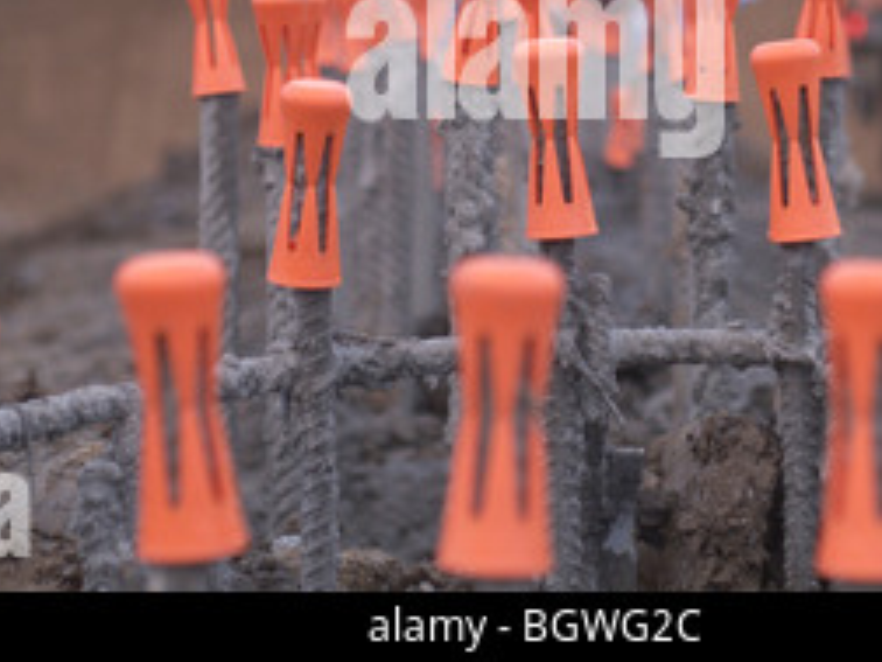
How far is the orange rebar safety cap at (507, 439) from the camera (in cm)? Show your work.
Opposite edges: (507, 255), (493, 581)
Physical size ≈ 26.9 cm
Apparent size = sqrt((507 - 493)^2 + (581 - 255)^2) = 326 px
Focal length ≈ 4490 px
Distance = focal length * physical size / apparent size = 4490 * 26.9 / 326 = 370.5 cm
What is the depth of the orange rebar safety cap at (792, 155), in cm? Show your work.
Opposite edges: (784, 39), (806, 243)
Physical size ≈ 24.0 cm
Apparent size = sqrt((806 - 784)^2 + (243 - 39)^2) = 205 px
Distance = focal length * physical size / apparent size = 4490 * 24.0 / 205 = 525.7 cm
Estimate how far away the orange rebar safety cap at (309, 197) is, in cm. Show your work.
Opposite edges: (315, 78), (303, 291)
Physical size ≈ 24.3 cm
Apparent size = sqrt((315 - 303)^2 + (291 - 78)^2) = 213 px
Distance = focal length * physical size / apparent size = 4490 * 24.3 / 213 = 512.2 cm
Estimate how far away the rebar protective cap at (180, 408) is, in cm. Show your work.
Opposite edges: (167, 250), (194, 567)
Physical size ≈ 26.9 cm
Apparent size = sqrt((194 - 167)^2 + (567 - 250)^2) = 318 px
Distance = focal length * physical size / apparent size = 4490 * 26.9 / 318 = 379.8 cm
